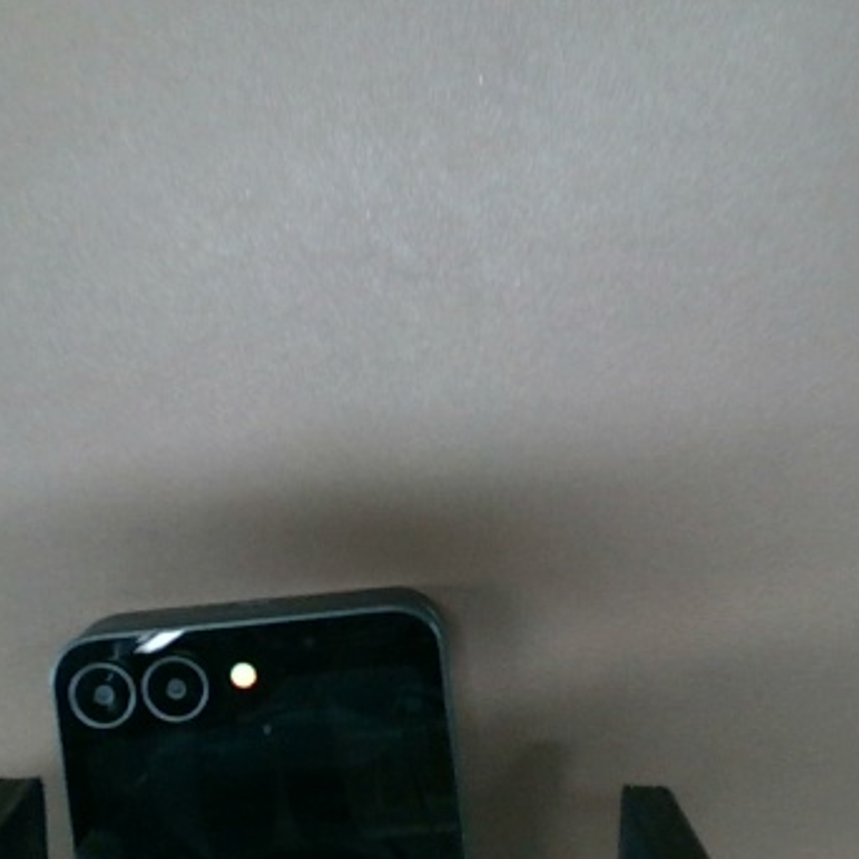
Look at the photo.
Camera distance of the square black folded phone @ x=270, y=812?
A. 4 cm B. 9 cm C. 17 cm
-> C. 17 cm
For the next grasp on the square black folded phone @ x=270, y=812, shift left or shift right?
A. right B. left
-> B. left
